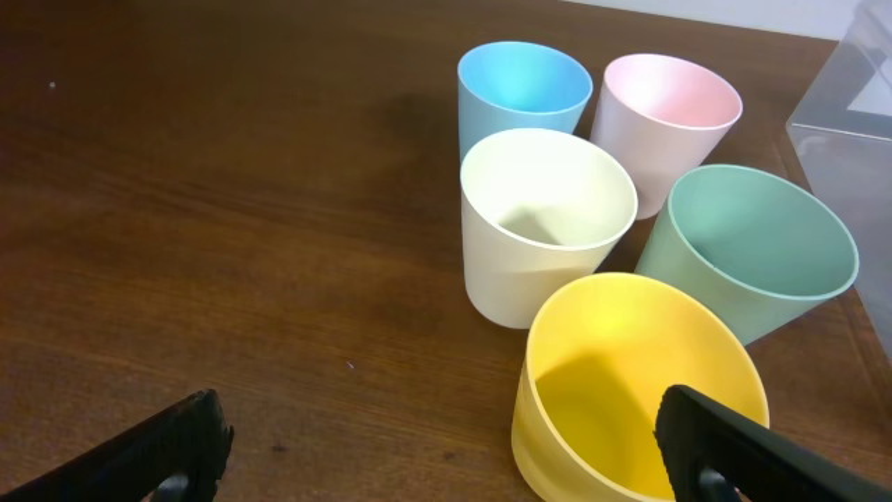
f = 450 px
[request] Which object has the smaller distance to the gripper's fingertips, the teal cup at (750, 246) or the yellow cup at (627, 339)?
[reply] the yellow cup
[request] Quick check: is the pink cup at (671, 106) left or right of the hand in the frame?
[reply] right
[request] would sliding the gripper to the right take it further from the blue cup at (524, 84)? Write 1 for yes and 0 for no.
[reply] 0
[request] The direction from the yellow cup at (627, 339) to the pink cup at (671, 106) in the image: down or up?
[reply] up
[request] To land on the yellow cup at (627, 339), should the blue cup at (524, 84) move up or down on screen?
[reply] down
